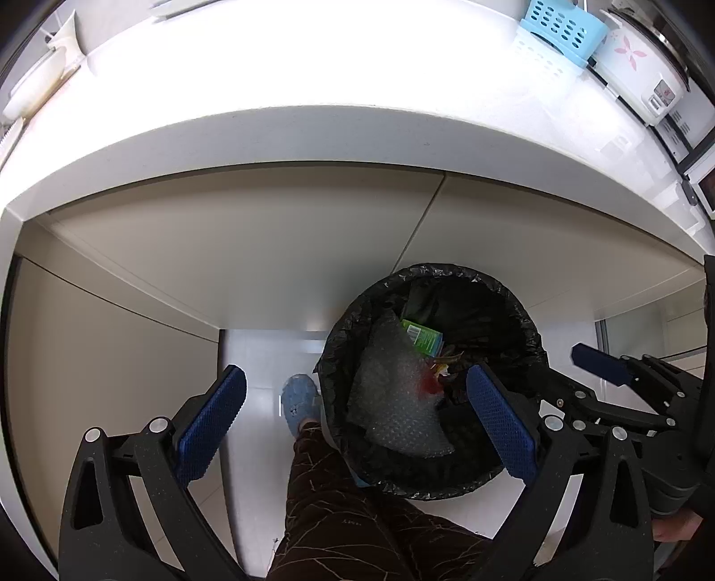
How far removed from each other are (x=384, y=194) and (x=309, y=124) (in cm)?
9.7

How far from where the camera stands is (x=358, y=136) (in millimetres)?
118

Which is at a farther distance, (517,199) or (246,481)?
(246,481)

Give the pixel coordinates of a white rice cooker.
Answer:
(644,62)

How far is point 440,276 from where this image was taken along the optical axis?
0.311m

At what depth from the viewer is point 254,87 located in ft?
0.332

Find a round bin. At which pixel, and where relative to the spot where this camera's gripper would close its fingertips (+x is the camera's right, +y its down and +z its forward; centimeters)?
(513, 308), offset (20.3, -1.6, 18.0)

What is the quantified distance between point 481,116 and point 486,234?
15.7 centimetres

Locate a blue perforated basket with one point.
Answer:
[558,27]

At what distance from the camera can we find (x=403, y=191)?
190 mm

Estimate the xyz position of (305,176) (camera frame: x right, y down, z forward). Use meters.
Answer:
(-0.034, -0.079, 0.172)

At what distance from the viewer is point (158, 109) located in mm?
96

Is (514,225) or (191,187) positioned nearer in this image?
(191,187)

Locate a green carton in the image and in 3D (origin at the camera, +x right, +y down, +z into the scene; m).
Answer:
(422, 337), at (0.115, 0.073, 0.452)

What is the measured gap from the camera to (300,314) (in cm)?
58.1

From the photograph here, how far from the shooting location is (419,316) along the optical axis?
428 millimetres

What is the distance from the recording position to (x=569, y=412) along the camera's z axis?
0.104 metres

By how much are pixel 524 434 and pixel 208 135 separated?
17.6cm

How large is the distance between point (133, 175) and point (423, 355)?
452 mm

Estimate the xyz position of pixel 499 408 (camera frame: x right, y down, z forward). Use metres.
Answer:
(0.049, 0.039, 0.079)
